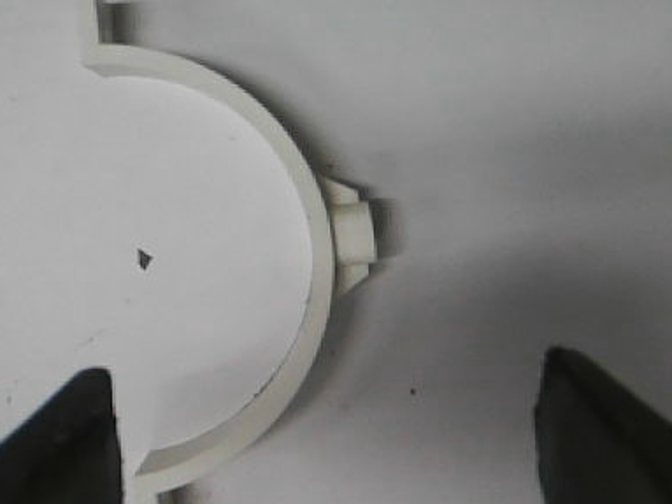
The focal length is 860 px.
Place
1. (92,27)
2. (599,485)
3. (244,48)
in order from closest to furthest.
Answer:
1. (599,485)
2. (92,27)
3. (244,48)

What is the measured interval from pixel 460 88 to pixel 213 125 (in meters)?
0.074

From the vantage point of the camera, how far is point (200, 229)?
0.252m

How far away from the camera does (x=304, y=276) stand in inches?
9.98

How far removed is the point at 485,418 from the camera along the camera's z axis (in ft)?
0.842

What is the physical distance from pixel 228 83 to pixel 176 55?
0.028 meters

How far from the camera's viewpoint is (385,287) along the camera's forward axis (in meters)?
0.254

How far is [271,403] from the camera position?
0.770 ft

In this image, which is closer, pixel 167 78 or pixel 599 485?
pixel 599 485

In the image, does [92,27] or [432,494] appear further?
[432,494]

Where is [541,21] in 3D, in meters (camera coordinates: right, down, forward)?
(0.061, -0.068, 0.252)

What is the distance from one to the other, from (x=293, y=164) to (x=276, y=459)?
0.087 metres

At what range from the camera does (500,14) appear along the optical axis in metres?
0.252

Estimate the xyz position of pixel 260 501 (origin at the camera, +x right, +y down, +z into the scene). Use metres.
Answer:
(-0.022, 0.072, 0.256)

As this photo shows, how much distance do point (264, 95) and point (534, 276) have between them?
3.75 inches

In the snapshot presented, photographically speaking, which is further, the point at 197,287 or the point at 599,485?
the point at 197,287

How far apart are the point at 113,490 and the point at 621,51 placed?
0.203 meters

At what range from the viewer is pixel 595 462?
3.77 inches

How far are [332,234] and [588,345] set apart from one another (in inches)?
3.30

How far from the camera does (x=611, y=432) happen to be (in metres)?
0.092

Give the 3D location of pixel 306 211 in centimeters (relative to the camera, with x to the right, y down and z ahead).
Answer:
(-0.8, -1.1, 23.5)

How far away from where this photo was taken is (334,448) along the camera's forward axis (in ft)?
0.840

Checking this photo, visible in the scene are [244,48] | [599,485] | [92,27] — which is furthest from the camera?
[244,48]
